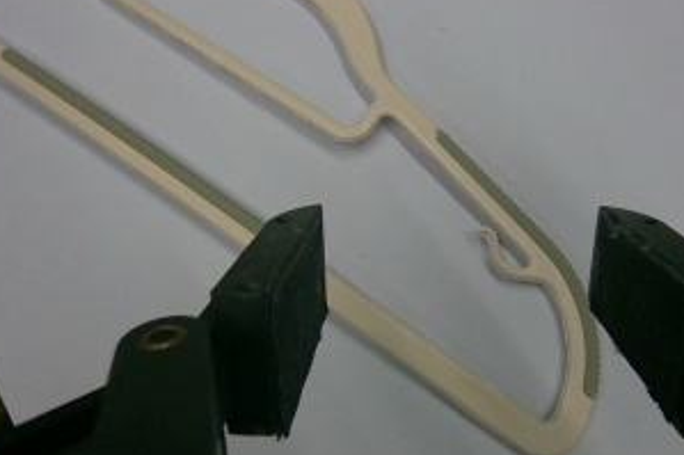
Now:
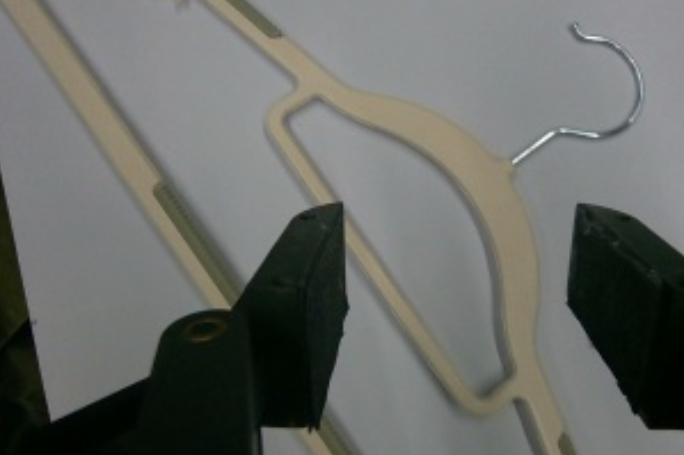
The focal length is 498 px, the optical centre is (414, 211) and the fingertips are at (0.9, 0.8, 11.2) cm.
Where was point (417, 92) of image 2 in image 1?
out of view
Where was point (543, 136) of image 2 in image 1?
out of view
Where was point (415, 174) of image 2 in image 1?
out of view
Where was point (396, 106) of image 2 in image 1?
out of view
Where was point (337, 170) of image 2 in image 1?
[181, 10]
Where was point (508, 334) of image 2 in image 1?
[359, 69]
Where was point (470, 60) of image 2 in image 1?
out of view
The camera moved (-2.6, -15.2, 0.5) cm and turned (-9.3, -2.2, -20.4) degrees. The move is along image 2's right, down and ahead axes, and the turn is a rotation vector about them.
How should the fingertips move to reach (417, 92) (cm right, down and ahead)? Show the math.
Same point in image 1: out of view, so can't triangulate
Estimated depth ≈ 21.6 cm
Right of the camera = (x - centre x) * depth / focal length = (417 - 414) * 21.6 / 498 = 0.1 cm
Down from the camera = (y - centre y) * depth / focal length = (92 - 211) * 21.6 / 498 = -5.2 cm
From the fingertips = (right, down, depth) - fingertips = (0.1, -5.2, 21.6) - (0.9, 0.8, 11.2) = (-0.8, -6.0, 10.4) cm
Between the fingers? no
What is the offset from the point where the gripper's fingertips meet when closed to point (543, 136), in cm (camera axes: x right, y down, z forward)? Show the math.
Same point in image 1: out of view, so can't triangulate
Estimated depth ≈ 21.8 cm
Right of the camera = (x - centre x) * depth / focal length = (543 - 414) * 21.8 / 498 = 5.6 cm
Down from the camera = (y - centre y) * depth / focal length = (136 - 211) * 21.8 / 498 = -3.3 cm
From the fingertips = (right, down, depth) - fingertips = (5.6, -3.3, 21.8) - (0.9, 0.8, 11.2) = (4.7, -4.1, 10.6) cm
Between the fingers? no
